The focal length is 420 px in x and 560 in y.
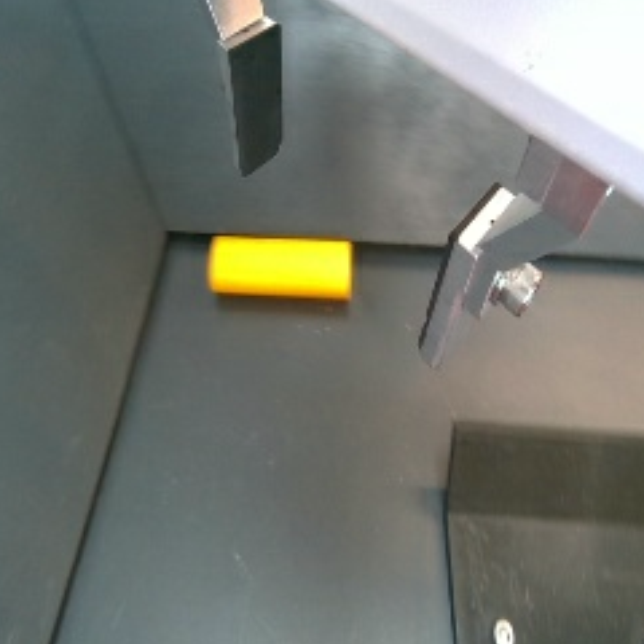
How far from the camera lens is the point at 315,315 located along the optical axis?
0.997 ft

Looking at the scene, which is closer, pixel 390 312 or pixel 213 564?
pixel 213 564

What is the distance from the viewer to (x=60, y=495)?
0.743 ft

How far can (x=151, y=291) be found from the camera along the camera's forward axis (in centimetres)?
30.5

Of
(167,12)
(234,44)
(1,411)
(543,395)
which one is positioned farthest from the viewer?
(167,12)

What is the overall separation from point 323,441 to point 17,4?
0.294m

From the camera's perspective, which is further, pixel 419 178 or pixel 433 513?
pixel 419 178

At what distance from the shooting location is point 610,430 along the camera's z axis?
26.8cm

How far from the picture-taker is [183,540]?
23.7 cm

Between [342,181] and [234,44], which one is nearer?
[234,44]

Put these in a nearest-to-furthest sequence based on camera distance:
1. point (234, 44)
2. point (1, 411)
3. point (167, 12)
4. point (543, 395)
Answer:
point (234, 44)
point (1, 411)
point (543, 395)
point (167, 12)

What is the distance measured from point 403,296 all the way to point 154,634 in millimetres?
223

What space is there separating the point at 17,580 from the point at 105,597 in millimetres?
43

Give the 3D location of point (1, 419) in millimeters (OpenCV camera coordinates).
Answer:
(-167, 38, 212)

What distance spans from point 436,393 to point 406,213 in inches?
4.07

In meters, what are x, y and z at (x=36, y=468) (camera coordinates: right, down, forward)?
(-0.154, 0.059, 0.220)

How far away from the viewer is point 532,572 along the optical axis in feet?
0.739

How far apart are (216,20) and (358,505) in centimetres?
19.9

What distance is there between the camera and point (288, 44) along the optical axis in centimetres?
30.2

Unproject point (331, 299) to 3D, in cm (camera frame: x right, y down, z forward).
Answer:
(0.7, -1.3, 31.0)

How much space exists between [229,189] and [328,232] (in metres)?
0.080

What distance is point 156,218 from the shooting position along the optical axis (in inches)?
12.62

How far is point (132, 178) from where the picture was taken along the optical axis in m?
0.311
